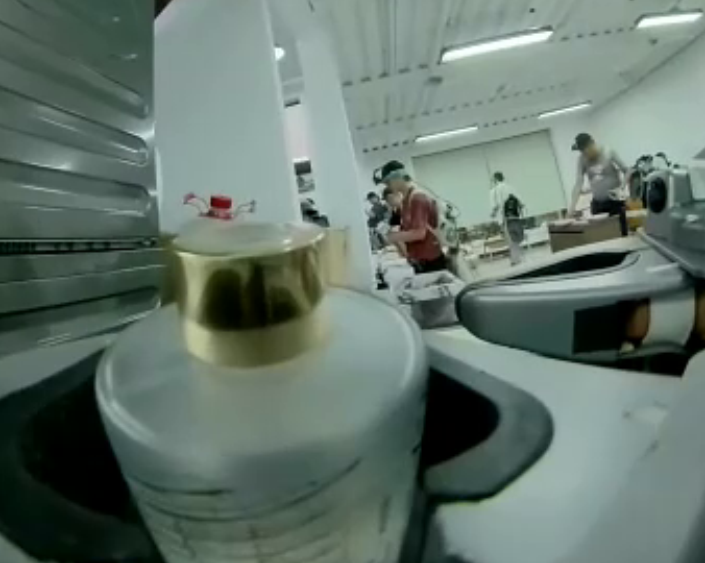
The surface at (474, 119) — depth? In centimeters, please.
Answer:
423.9 cm
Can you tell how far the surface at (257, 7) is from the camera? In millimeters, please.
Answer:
1091 mm
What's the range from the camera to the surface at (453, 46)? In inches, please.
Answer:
94.2 in
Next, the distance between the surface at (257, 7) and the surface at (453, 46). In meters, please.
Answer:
2.064 m
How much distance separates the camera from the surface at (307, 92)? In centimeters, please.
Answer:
195.9 cm
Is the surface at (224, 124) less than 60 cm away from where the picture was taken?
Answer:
no
